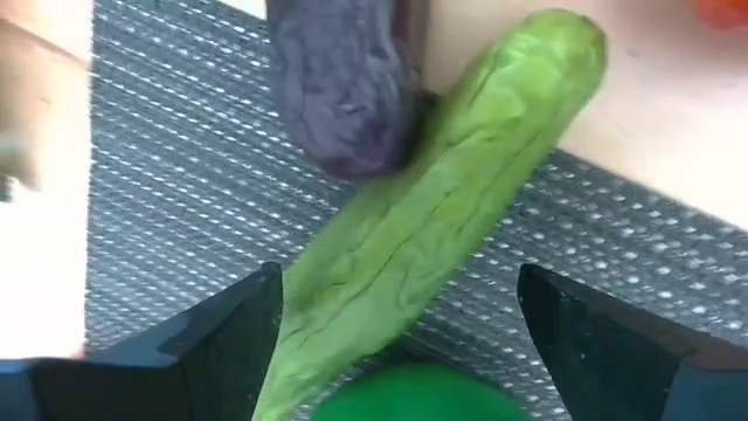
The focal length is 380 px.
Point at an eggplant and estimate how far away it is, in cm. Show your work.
Position in the image: (348, 42)
Edge pixels: (274, 89), (420, 89)
Size in the image = 420 - 274 = 146 px
Real size ≈ 3.5 cm
Depth = focal length × real size / size in the image = 380 × 3.5 / 146 = 9.1 cm
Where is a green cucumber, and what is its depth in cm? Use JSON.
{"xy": [367, 275], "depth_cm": 10.3}
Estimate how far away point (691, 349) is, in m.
0.06
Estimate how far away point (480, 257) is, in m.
0.13
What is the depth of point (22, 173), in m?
0.17
